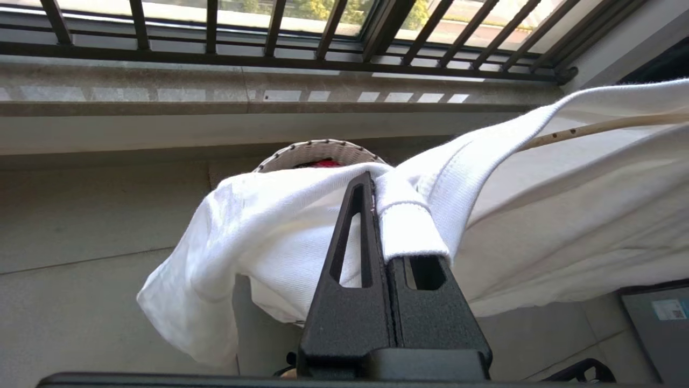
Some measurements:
Give me the range from the camera to the spot at pixel (508,319). ~1200 millimetres
how far is it the spot at pixel (655,71) to the spot at pixel (275,327) ~1151 millimetres
I want to know how far the spot at pixel (275,327) is from the camera. ~961 millimetres
What's the depth to the spot at pixel (655,71)? ~828 millimetres
